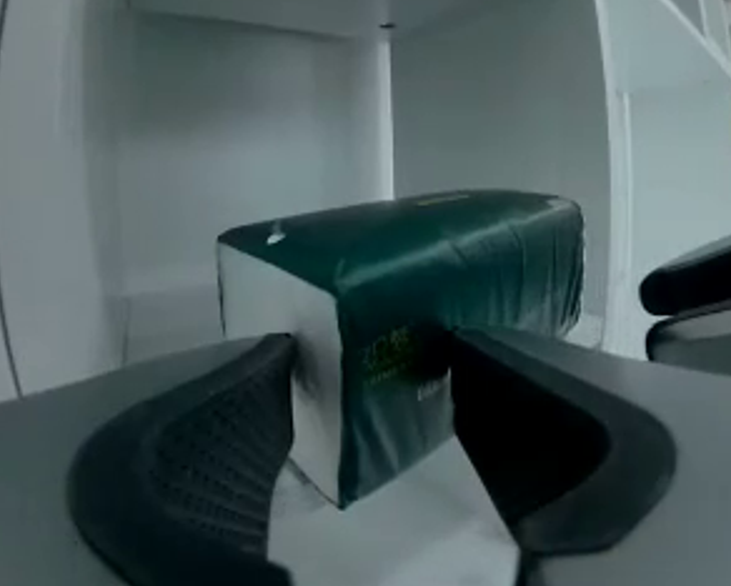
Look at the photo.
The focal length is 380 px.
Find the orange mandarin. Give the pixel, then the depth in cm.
I can't tell, because I don't see any orange mandarin.
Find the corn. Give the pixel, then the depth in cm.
I don't see any corn in this image.
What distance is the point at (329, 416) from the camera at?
approximately 10.3 cm
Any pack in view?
yes
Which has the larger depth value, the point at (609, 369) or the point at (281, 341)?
the point at (281, 341)
